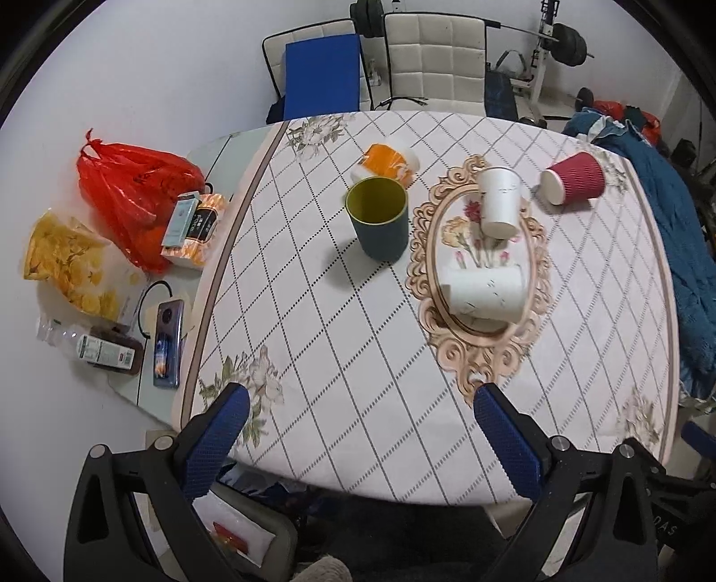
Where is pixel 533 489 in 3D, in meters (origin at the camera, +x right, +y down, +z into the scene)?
(0.056, 0.059, 0.060)

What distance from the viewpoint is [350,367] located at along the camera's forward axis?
0.345 meters

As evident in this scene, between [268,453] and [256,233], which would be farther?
[256,233]

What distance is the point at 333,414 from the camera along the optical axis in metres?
0.329

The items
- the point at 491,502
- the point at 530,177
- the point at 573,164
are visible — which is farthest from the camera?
the point at 530,177

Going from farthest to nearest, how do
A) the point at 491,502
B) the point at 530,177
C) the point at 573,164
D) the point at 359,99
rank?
the point at 359,99 > the point at 530,177 > the point at 573,164 > the point at 491,502

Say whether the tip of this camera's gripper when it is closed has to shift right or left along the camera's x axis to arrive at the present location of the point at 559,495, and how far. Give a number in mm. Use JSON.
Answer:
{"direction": "right", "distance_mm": 55}

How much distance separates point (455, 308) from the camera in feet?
0.996

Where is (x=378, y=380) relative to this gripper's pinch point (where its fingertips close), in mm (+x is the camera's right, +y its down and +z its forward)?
(23, 61, 203)

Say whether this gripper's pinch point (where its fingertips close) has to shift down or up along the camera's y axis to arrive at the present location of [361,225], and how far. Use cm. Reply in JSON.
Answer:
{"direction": "up", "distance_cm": 12.0}

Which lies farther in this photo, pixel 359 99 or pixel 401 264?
pixel 359 99

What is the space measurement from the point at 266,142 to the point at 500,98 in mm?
1571

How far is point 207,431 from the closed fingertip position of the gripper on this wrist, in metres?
0.075

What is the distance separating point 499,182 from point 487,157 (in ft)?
0.467

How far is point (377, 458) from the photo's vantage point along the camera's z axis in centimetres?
30.3

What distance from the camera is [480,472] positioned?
273 millimetres

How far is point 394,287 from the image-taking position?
367mm

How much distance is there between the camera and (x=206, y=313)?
0.410 metres

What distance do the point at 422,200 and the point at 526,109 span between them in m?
1.943

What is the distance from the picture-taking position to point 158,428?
58.0 centimetres

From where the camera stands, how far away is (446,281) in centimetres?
35.6

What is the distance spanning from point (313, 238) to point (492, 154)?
36.2 cm

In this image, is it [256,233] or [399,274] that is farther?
[256,233]

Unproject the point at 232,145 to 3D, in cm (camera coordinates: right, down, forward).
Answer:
(-32.2, -40.1, 55.4)

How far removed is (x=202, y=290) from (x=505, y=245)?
19.43 inches

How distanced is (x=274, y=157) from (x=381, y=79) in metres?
1.878

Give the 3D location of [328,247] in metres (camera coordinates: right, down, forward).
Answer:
(-0.047, -0.084, 0.404)
